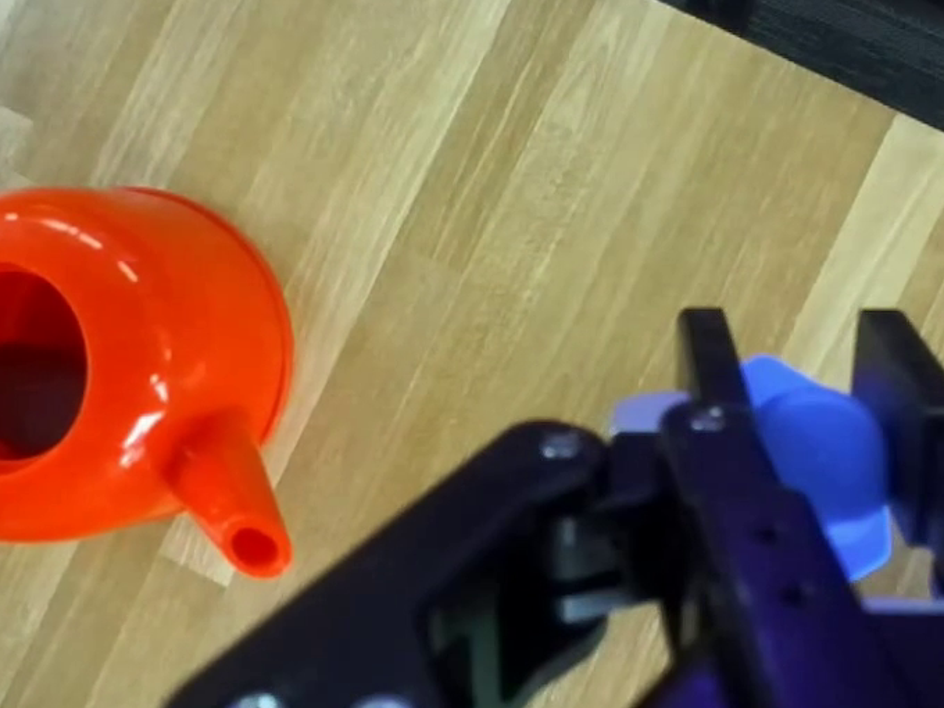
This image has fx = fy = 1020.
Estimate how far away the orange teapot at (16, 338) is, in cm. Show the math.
True span ≈ 9.7 cm
Edge pixels: (15, 542), (18, 190)
Apparent span = √((18 - 15)² + (542 - 190)²) = 352 px
Depth = focal length × true span / apparent span = 1020 × 9.7 / 352 = 28.1 cm
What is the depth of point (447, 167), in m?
0.36
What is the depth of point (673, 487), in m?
0.12
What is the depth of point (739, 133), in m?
0.35
